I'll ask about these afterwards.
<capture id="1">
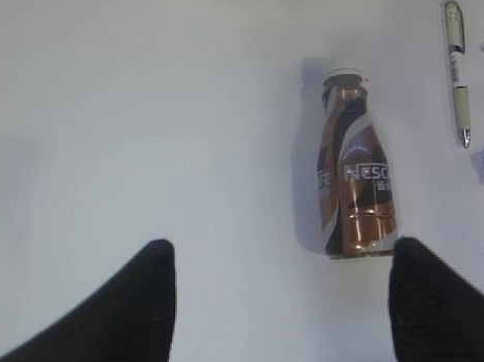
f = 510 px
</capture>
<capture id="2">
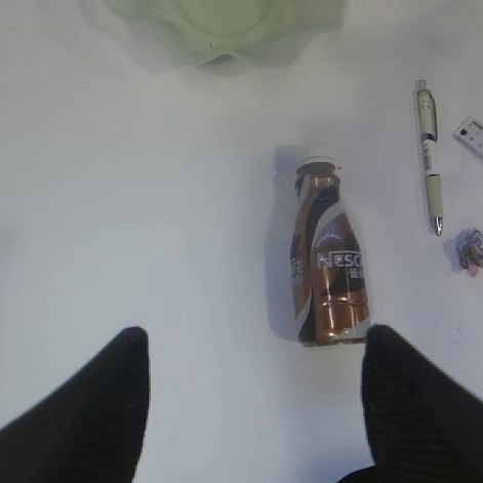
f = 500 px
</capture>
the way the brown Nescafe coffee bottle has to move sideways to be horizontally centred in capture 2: left.
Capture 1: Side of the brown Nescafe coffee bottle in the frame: right.
